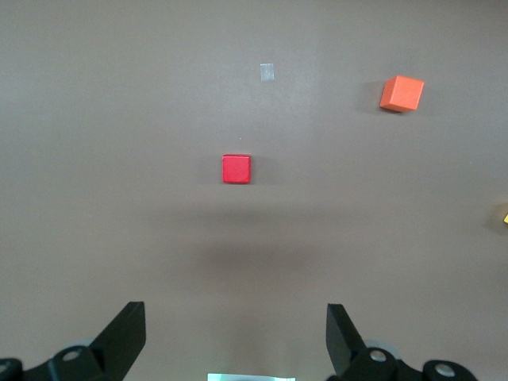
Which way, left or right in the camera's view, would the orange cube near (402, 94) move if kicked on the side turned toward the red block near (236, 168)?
Right.
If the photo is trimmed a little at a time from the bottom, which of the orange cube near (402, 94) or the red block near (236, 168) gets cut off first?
The red block.
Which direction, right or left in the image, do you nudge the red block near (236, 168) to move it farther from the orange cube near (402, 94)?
Left.
